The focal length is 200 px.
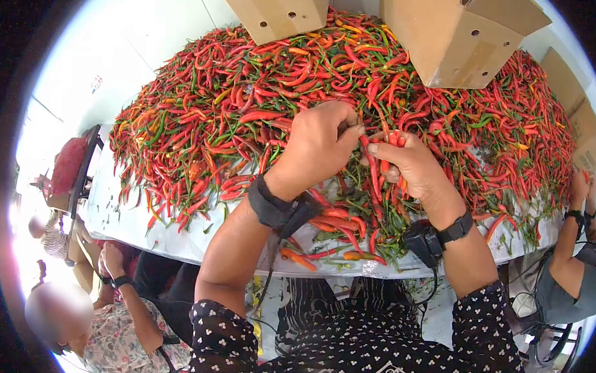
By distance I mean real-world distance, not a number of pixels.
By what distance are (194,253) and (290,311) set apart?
0.910 feet

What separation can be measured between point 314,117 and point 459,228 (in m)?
0.229

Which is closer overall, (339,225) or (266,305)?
(339,225)

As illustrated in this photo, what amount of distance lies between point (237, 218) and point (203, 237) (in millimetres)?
151

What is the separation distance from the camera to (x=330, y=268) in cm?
27.2

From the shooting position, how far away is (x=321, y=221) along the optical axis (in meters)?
0.288

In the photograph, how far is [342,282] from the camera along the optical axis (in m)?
0.902

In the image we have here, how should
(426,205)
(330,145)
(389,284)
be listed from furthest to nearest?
(389,284) > (426,205) > (330,145)

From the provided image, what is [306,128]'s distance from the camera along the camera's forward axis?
0.673ft

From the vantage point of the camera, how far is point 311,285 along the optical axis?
0.479m

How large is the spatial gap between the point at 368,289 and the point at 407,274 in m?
0.221

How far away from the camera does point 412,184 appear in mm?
221

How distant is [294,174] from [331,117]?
72mm

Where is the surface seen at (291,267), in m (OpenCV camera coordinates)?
(-0.011, 0.121, 0.284)

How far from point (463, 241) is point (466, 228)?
0.019 meters

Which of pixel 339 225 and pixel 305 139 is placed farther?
pixel 339 225

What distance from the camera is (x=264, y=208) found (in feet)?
0.733

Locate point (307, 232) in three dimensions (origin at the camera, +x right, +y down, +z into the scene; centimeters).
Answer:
(1.4, 7.1, 30.0)

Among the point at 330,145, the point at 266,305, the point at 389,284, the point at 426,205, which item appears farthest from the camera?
the point at 266,305

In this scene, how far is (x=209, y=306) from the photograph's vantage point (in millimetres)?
202

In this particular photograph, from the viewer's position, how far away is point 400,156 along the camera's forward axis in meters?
0.207

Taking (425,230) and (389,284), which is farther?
(389,284)

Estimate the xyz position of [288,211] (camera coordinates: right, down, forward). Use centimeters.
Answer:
(-1.2, 3.2, 25.1)
